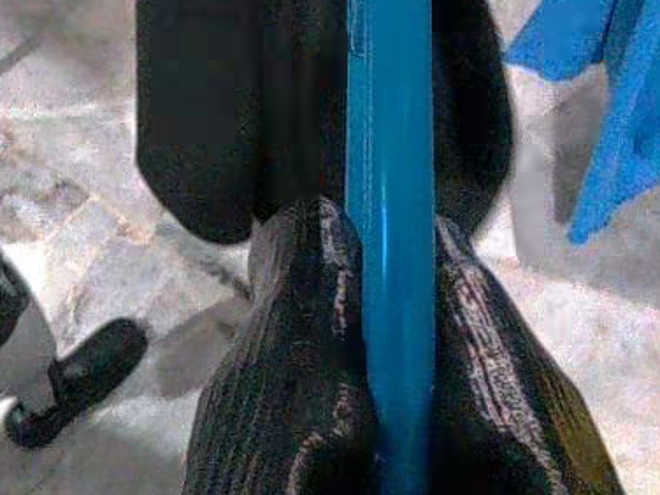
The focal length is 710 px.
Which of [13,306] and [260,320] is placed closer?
[260,320]

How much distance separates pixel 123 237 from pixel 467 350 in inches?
34.57

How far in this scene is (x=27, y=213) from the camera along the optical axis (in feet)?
3.03

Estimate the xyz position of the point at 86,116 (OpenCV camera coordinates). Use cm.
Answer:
(-33.6, -18.0, 97.3)

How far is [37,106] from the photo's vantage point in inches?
38.96

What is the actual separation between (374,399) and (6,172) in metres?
1.00

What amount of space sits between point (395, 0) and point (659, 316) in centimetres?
85.3

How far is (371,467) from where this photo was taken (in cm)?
6.1

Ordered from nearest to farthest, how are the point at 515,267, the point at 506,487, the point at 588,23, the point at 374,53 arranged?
1. the point at 506,487
2. the point at 374,53
3. the point at 588,23
4. the point at 515,267

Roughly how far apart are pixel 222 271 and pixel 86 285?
172 mm

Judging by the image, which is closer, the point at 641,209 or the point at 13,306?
the point at 13,306

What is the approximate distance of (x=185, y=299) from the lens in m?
0.86

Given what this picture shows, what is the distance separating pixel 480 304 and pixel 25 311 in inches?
21.64

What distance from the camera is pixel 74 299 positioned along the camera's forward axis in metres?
0.89

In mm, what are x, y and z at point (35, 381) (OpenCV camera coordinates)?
(-287, 131, 696)

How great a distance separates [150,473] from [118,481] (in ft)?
0.12

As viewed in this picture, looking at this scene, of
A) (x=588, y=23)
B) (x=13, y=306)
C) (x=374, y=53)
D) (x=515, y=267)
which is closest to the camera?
(x=374, y=53)

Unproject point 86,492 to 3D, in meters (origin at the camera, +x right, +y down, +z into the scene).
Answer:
(-0.272, 0.274, 0.803)

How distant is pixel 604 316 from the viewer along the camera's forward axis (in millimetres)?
842

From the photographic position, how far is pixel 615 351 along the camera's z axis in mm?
828

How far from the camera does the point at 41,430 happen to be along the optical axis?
0.79 meters

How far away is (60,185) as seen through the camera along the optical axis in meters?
0.94

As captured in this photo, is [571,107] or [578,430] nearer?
[578,430]
